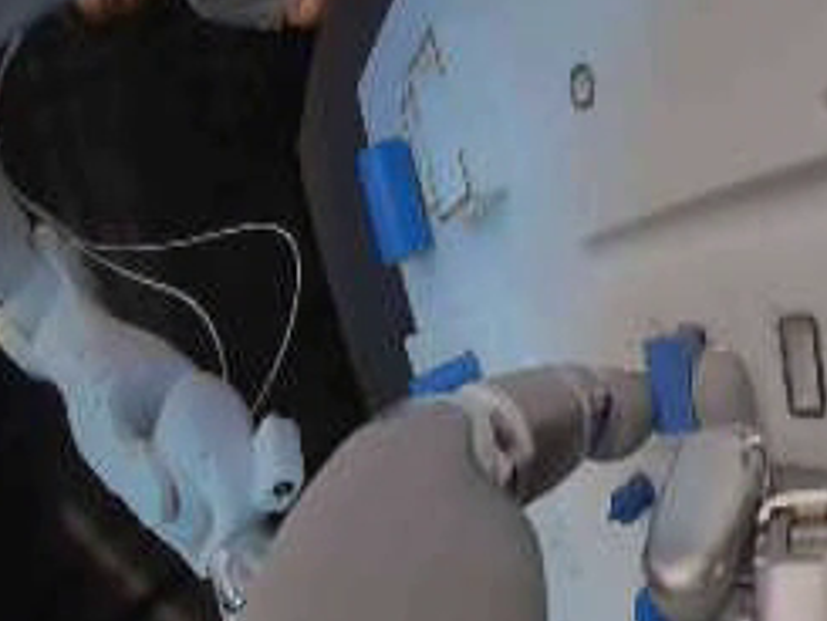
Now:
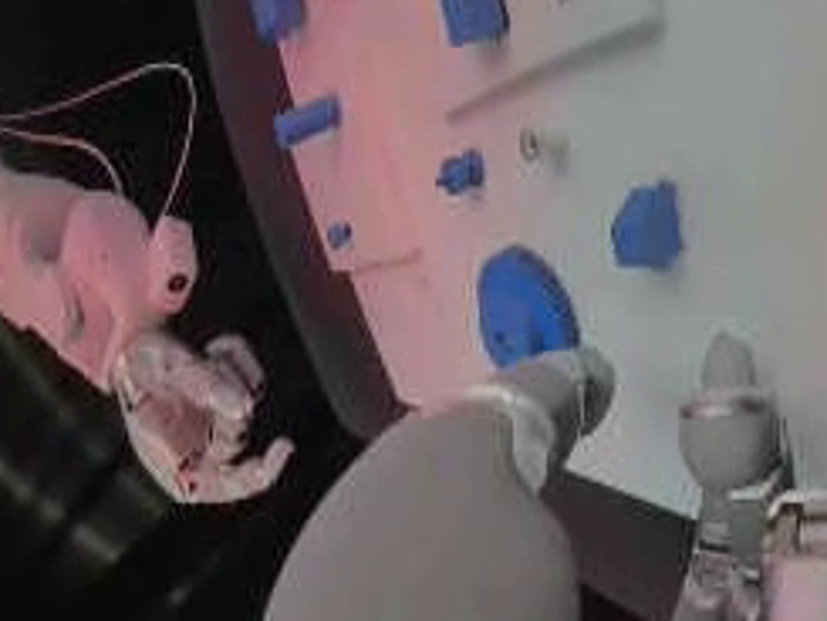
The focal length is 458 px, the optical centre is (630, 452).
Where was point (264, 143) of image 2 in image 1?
[377, 335]
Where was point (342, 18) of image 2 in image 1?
[484, 282]
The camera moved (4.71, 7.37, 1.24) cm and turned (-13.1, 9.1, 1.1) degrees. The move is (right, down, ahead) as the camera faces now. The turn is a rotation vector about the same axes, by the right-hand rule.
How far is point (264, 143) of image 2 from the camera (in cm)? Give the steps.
In image 1: (377, 335)
Lens distortion: too large to triangulate
Depth by eye: about 34.2 cm
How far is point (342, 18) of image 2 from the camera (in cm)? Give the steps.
In image 1: (484, 282)
Lens distortion: too large to triangulate
Depth by eye: about 17.8 cm
